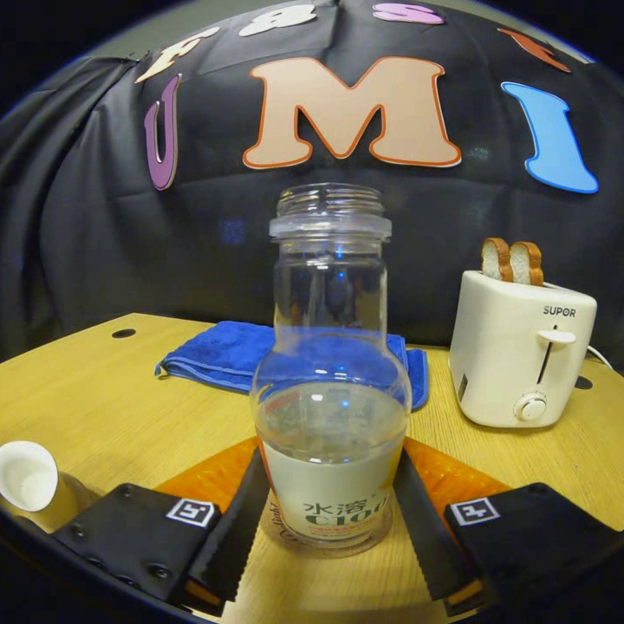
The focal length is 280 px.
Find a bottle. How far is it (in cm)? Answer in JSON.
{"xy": [332, 386], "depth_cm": 8.7}
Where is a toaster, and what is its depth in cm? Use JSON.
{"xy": [521, 323], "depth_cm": 19.9}
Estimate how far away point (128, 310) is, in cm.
61.3
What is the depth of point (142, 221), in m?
0.50
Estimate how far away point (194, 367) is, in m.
0.33
